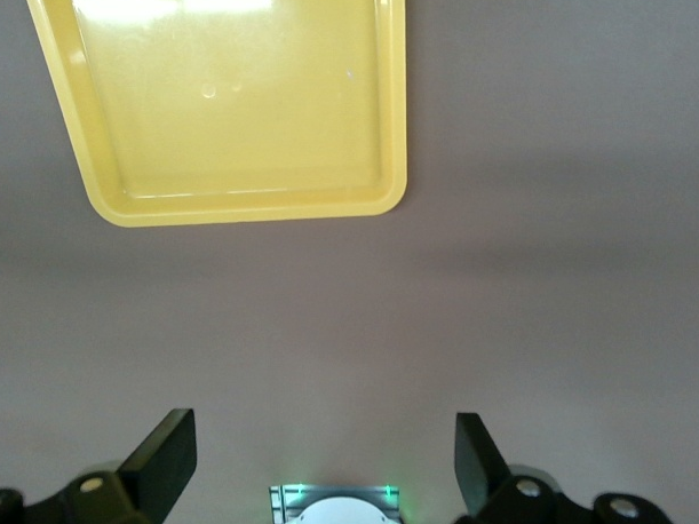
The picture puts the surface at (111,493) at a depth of 104 mm.
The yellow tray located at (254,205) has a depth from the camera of 473 mm.
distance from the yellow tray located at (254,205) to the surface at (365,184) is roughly 121 mm
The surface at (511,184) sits 475 mm from the camera.
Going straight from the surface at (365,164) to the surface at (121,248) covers 302 mm.
